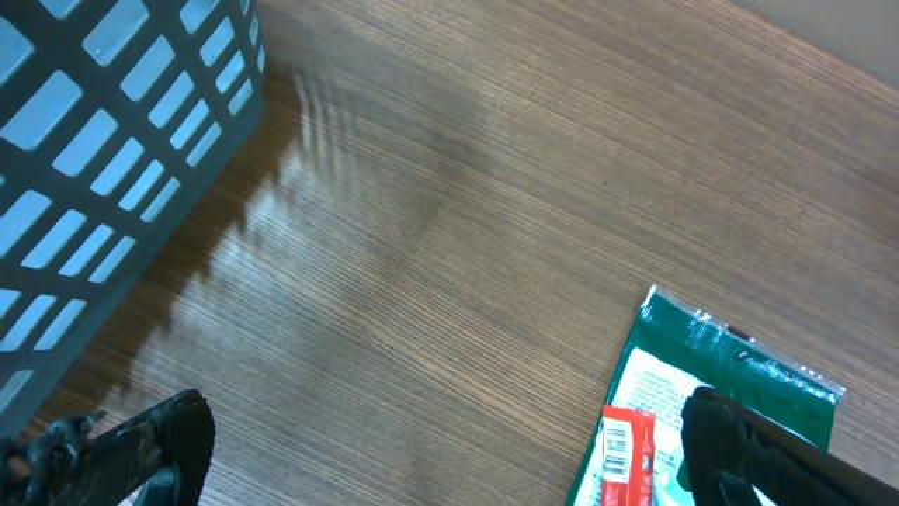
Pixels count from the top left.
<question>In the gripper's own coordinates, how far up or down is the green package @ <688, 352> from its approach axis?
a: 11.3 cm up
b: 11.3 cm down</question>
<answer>b: 11.3 cm down</answer>
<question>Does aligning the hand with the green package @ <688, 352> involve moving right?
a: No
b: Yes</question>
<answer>b: Yes</answer>
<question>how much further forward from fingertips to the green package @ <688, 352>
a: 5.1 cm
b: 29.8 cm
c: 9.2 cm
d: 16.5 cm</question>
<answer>d: 16.5 cm</answer>
